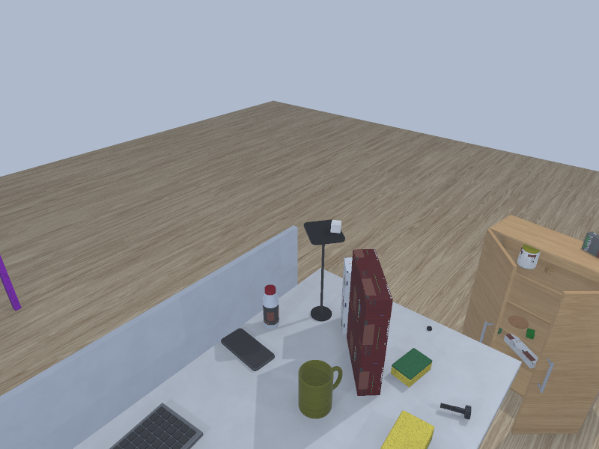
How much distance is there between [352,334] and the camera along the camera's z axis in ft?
3.579

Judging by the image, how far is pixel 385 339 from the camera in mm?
944

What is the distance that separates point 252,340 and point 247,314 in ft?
0.854

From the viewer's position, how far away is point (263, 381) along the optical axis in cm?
106.8

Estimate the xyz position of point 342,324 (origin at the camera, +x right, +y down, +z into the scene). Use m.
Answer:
(0.117, 0.272, 1.196)

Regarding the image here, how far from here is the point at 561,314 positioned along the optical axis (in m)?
1.572

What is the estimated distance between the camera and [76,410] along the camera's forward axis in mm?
1028

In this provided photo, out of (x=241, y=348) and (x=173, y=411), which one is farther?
(x=241, y=348)

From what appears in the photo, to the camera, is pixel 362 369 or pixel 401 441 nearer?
pixel 401 441

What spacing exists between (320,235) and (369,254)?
14.5cm

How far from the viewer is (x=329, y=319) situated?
4.128 feet

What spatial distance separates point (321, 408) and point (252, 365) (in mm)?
220

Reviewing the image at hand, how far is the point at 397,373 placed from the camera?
106.4cm

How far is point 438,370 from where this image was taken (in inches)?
43.18

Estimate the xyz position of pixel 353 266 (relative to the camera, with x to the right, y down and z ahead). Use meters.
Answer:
(0.129, 0.100, 1.058)

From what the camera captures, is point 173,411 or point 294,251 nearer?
point 173,411

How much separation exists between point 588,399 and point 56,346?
2545 millimetres
